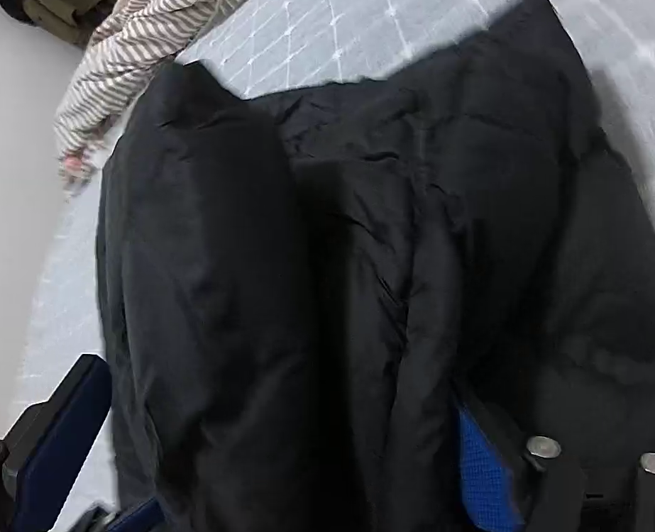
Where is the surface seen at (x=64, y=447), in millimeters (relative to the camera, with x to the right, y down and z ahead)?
(-50, 37, 70)

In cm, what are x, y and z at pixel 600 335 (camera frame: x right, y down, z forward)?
(9.6, 2.5, 13.0)

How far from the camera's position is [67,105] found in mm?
999

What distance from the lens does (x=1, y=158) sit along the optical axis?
1.477 metres

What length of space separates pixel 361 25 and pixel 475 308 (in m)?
0.365

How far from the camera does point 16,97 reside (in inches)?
62.44

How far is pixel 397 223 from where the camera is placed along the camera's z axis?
11.5 cm

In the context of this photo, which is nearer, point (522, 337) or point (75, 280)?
point (522, 337)

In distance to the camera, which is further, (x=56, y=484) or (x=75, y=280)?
(x=75, y=280)

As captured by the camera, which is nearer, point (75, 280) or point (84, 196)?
point (75, 280)

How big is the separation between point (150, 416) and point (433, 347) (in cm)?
6.8

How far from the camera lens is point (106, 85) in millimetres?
914

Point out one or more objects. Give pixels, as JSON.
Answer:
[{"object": "jacket", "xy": [334, 274]}]

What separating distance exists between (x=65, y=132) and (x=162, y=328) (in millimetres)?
1266

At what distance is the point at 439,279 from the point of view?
10.8 centimetres

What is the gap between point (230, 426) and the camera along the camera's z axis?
0.298ft

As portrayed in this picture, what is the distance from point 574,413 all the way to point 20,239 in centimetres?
189.9

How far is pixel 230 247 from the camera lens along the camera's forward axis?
0.097m
